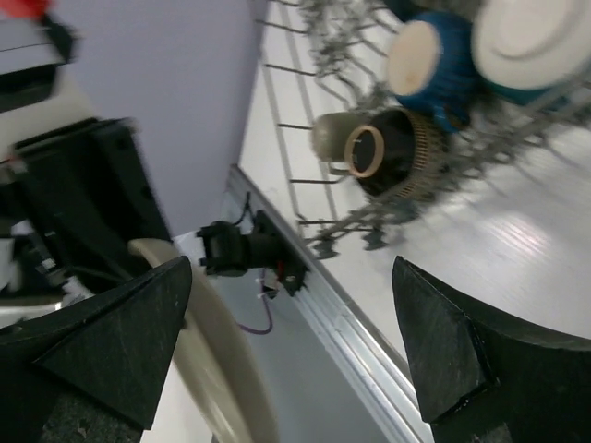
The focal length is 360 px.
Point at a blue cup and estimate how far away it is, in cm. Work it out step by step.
Pixel: (444, 94)
Edges: (390, 56), (480, 81)
Span in the image = sqrt((480 - 390)^2 + (81 - 56)^2) = 93 px
Real span: about 8.2 cm
Depth = focal length * real span / span in the image = 360 * 8.2 / 93 = 31.7 cm
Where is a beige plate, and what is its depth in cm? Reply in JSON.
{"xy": [216, 365], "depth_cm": 14.0}
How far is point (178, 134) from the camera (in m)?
0.783
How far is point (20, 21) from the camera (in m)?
0.163
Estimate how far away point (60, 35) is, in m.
0.172
